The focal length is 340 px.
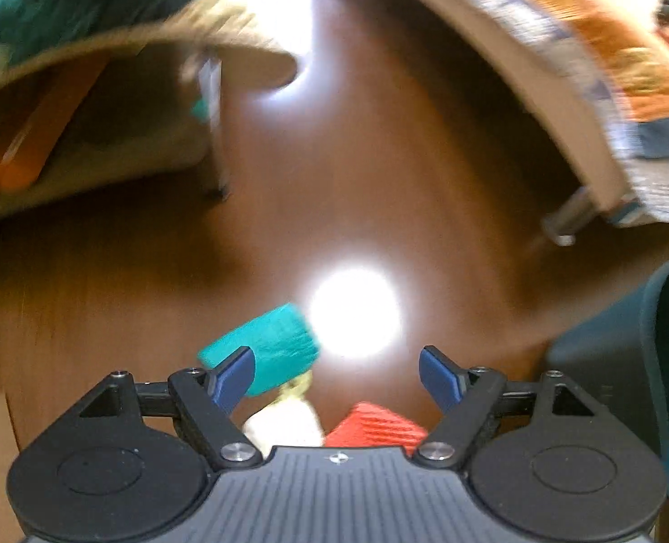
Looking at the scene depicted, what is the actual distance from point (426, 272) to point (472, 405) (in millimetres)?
403

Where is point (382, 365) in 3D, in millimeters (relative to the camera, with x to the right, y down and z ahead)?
(58, 115, 398)

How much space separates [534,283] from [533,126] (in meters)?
0.467

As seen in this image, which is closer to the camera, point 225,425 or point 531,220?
point 225,425

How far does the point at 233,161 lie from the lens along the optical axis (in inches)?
20.43

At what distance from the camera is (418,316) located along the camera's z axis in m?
0.435

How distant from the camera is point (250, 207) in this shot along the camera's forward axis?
1.578ft

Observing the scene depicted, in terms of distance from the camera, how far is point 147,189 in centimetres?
47.0

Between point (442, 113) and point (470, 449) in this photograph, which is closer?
point (470, 449)

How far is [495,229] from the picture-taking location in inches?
20.53

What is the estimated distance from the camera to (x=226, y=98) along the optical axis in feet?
1.944

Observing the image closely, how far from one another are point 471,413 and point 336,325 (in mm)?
344

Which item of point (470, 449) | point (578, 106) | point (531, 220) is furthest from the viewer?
point (531, 220)

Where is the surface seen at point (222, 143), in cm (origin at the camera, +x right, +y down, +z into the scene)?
(-19.7, -22.3, 53.4)

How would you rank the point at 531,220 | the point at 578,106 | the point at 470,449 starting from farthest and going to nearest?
the point at 531,220, the point at 578,106, the point at 470,449

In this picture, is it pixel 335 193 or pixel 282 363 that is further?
pixel 335 193

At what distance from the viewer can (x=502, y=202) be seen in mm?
553

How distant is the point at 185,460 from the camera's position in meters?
0.055

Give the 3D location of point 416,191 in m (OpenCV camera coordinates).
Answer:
(0.135, -0.132, 0.533)

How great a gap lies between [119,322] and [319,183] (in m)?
0.362

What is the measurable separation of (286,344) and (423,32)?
1026mm

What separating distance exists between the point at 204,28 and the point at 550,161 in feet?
2.459

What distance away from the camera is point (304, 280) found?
0.438m
